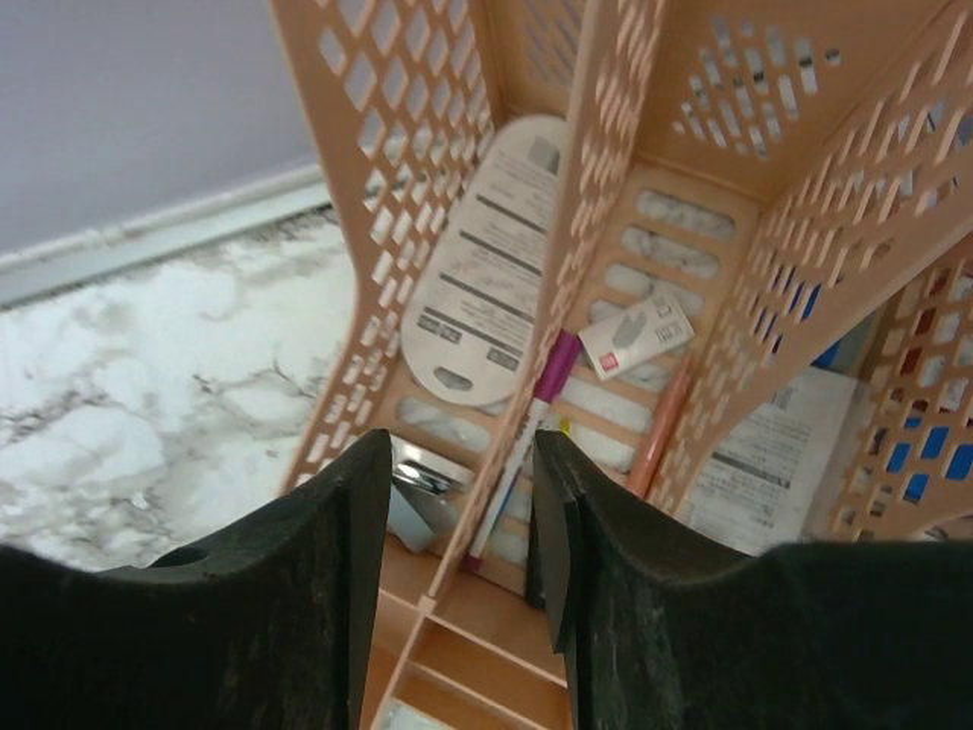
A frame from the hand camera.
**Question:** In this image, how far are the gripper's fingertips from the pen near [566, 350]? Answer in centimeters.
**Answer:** About 19.0 centimeters from the pen near [566, 350].

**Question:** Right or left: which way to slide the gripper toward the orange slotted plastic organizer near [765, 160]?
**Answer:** Hmm, right.

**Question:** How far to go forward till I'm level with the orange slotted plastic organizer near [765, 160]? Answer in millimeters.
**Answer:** That'd be 183 millimeters.

